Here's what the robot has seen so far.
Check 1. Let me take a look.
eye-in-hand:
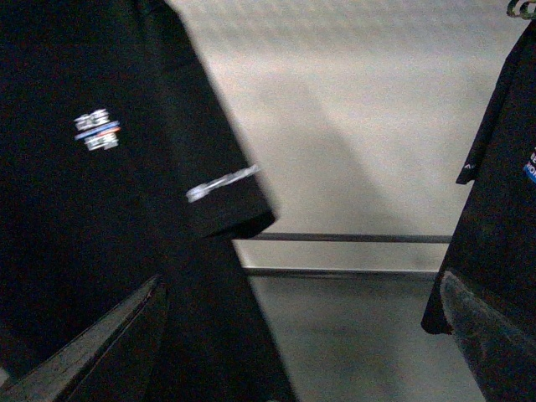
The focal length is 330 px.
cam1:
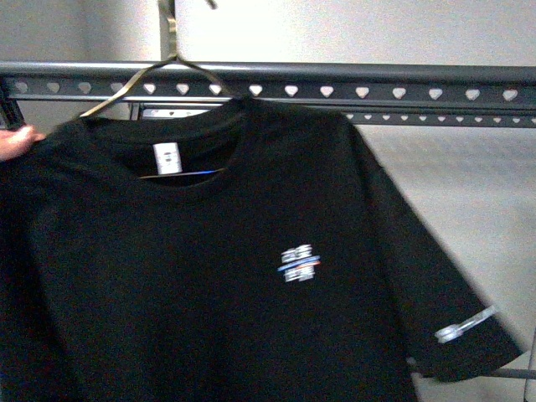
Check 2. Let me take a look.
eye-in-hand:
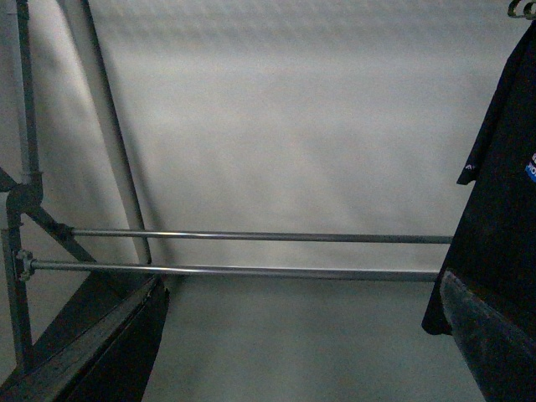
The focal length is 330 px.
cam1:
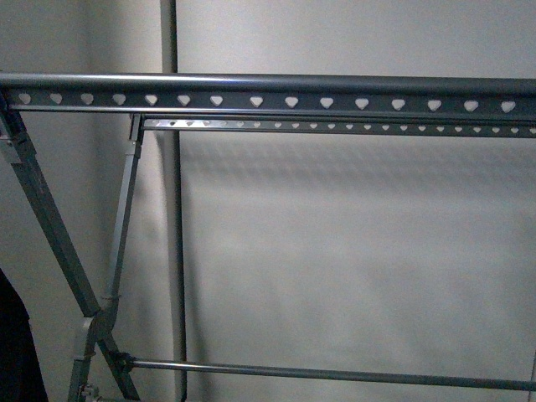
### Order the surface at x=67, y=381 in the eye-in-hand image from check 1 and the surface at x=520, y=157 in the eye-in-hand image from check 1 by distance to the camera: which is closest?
surface at x=67, y=381 in the eye-in-hand image from check 1

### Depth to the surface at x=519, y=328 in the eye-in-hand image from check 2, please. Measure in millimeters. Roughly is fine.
71

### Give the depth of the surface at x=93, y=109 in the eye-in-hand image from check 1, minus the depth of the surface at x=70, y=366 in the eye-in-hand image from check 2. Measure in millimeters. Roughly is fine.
200

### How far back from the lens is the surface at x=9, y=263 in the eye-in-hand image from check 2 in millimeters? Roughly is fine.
928

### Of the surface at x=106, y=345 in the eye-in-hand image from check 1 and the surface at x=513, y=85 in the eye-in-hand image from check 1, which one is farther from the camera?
surface at x=513, y=85 in the eye-in-hand image from check 1

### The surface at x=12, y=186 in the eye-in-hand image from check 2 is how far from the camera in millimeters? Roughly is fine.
910

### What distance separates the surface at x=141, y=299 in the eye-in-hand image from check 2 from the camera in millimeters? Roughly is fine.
86

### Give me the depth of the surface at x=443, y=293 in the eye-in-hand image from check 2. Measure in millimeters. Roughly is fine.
99

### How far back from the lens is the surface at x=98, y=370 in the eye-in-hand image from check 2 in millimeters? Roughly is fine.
67

